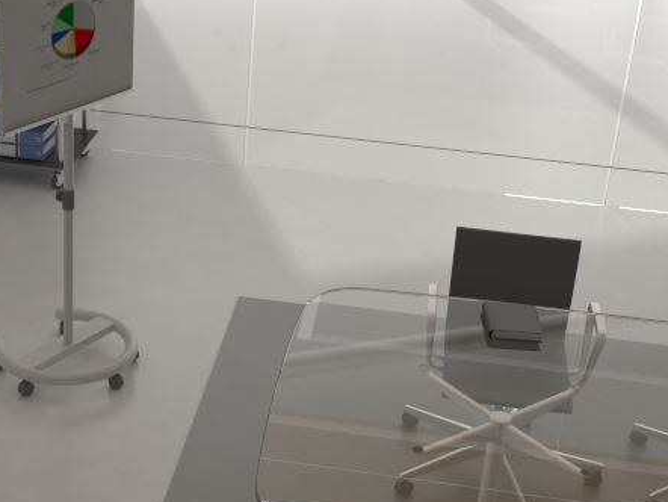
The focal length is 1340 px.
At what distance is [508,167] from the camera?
6.97 m

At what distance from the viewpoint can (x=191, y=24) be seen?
6818 mm

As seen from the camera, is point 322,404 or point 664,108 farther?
point 664,108

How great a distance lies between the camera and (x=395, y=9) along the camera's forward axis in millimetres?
6688

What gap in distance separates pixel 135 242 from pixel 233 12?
1.39m

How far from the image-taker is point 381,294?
4.26 m

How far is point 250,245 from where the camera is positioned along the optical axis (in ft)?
20.4

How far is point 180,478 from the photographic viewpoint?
448cm

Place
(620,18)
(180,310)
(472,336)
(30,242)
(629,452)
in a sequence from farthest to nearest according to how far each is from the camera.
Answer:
(620,18)
(30,242)
(180,310)
(472,336)
(629,452)

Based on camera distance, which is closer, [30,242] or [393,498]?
[393,498]

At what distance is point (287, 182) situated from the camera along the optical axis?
6.95m

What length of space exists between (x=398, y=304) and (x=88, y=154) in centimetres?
330

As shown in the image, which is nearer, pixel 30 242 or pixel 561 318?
pixel 561 318

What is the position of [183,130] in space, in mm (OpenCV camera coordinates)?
(-797, -636, 7064)

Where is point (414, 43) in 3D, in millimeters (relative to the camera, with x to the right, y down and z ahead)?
(402, -1040, 6748)

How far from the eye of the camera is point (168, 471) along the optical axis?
4.53 meters

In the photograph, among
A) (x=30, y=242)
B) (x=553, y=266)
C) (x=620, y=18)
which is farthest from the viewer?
(x=620, y=18)

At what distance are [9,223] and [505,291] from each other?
264cm

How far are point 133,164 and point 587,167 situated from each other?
234 cm

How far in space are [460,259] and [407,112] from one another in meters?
2.41

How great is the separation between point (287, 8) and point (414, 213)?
121 centimetres

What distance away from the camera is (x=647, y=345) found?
4102 mm

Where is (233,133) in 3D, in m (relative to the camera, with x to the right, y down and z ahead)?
(-0.53, -0.62, 7.04)
